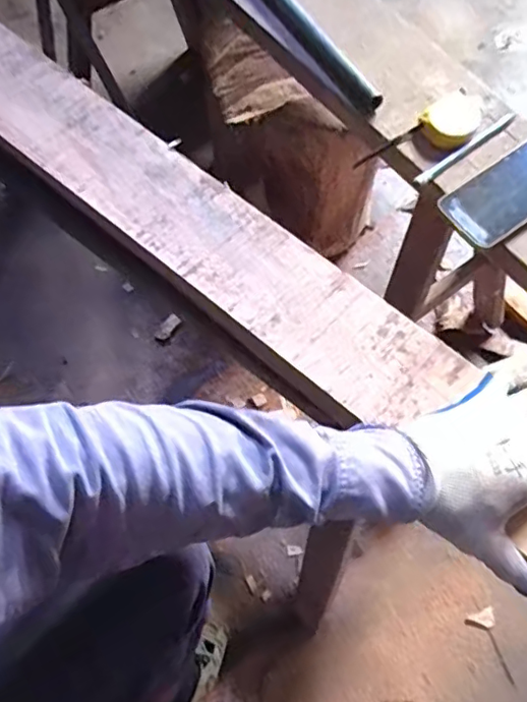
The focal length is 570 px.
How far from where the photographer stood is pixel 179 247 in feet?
1.72

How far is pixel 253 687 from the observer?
78.8 centimetres

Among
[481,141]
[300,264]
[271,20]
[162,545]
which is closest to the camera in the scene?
[162,545]

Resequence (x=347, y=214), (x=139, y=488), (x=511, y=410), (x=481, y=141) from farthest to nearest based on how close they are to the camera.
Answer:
(x=347, y=214)
(x=481, y=141)
(x=511, y=410)
(x=139, y=488)

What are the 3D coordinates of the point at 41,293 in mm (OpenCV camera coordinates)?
(-434, -111, 1141)

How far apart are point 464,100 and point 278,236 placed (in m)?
0.30

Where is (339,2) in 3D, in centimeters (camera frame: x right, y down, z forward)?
(9.5, -43.0, 73.4)

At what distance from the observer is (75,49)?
139.6 cm

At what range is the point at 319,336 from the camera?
1.583ft

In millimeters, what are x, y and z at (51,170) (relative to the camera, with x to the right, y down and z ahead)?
(-202, -172, 564)

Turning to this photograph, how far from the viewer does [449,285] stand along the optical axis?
0.84 meters

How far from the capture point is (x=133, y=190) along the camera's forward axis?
1.834ft

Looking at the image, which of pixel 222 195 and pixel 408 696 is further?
pixel 408 696

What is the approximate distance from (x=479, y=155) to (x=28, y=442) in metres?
0.57

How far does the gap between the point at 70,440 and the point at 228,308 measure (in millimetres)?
229

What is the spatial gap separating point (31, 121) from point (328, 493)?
1.604 ft

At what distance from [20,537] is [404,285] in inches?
23.18

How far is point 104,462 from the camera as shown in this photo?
297mm

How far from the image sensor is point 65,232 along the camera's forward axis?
1.13m

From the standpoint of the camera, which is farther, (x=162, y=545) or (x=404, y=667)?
(x=404, y=667)

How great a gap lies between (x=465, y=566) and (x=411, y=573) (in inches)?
3.61

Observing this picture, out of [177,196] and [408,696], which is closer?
[177,196]

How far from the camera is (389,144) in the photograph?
2.126ft
